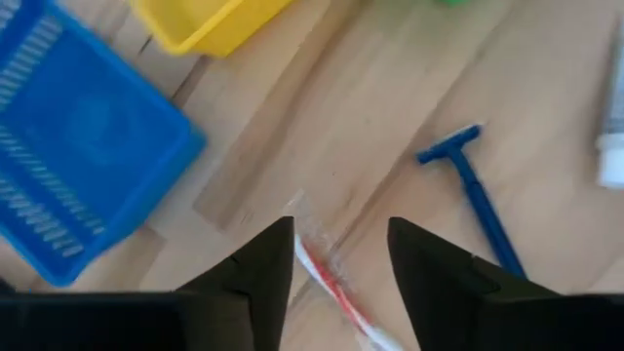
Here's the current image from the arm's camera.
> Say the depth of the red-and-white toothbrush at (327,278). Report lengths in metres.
About 0.205 metres from the camera.
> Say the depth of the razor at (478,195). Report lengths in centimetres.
The depth is 18.6 centimetres.
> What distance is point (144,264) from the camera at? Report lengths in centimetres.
About 21.6 centimetres.
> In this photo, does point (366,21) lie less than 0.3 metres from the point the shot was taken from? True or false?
True
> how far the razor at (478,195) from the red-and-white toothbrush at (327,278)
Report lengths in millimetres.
Just about 106 millimetres.
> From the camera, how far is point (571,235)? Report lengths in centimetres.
About 19.1 centimetres.
